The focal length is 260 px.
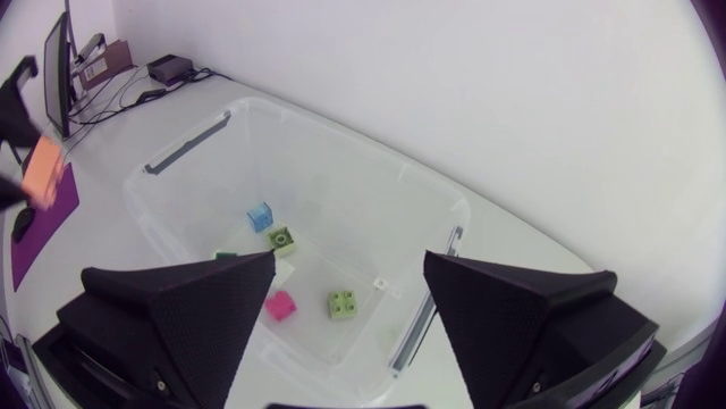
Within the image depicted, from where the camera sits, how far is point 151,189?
0.676 ft

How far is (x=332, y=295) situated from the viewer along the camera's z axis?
0.291 meters

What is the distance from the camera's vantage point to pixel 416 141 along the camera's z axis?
49.7 cm

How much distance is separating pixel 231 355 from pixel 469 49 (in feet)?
1.462

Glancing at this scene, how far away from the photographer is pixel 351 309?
283 millimetres

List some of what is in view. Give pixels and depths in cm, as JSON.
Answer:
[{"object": "pink-red brick", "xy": [280, 306], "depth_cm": 27.3}]

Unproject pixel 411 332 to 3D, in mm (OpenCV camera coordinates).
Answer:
(36, 88, 141)

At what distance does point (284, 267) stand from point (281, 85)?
0.470m

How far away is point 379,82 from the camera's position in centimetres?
46.2

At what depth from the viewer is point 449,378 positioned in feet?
0.808

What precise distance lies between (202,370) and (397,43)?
0.476m

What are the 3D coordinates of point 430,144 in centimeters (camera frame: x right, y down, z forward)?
(15.2, -9.1, 48.5)

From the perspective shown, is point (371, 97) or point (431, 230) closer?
point (431, 230)

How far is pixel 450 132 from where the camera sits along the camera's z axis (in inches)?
17.51

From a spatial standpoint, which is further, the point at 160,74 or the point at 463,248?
the point at 160,74

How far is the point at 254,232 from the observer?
0.362m

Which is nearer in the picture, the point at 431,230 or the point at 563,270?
the point at 431,230

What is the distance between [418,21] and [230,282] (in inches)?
17.26
